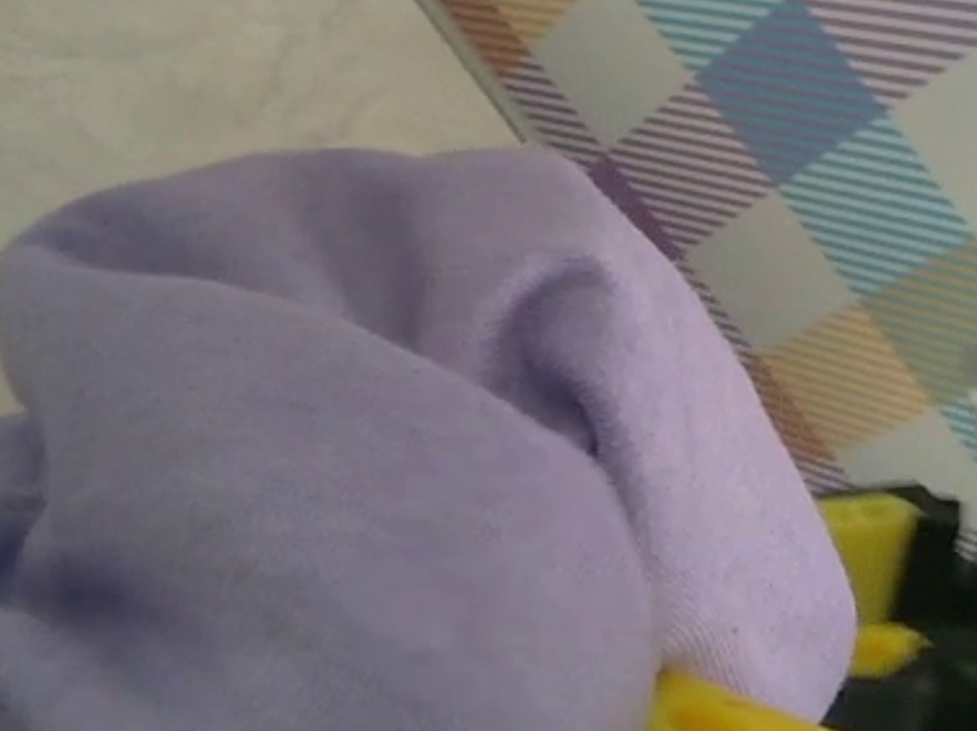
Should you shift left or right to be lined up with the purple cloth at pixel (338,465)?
left
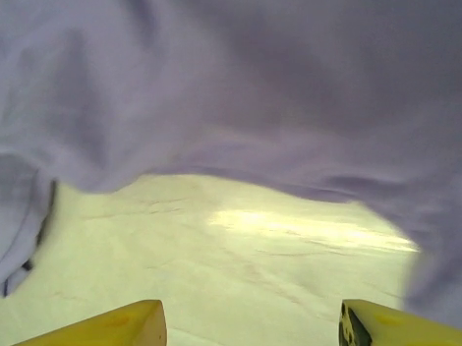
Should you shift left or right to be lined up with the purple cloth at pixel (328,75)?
right
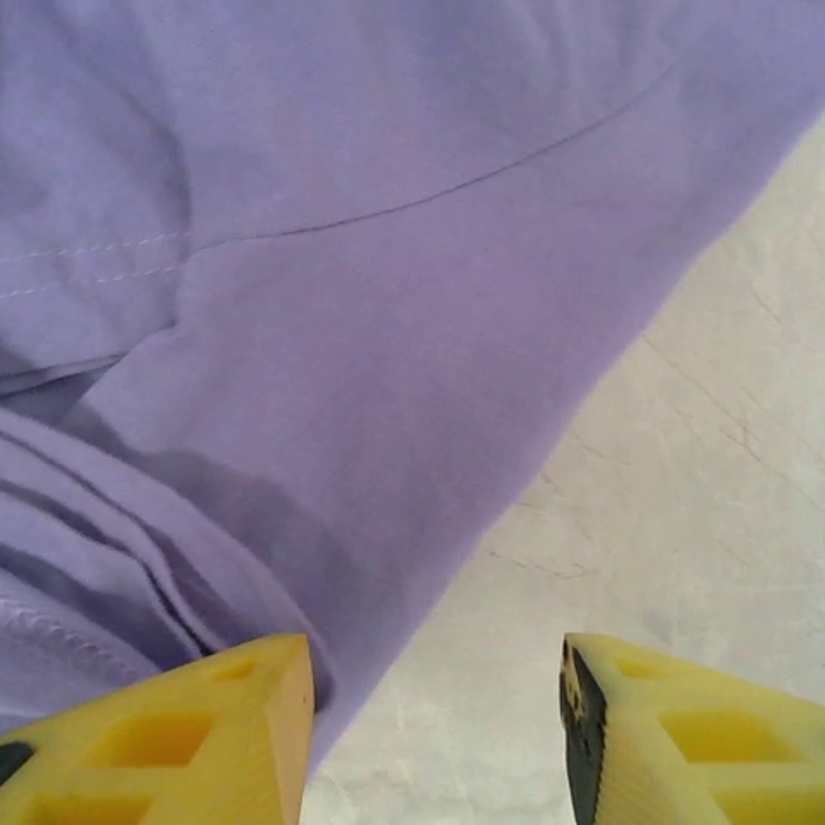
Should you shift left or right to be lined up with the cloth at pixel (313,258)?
left
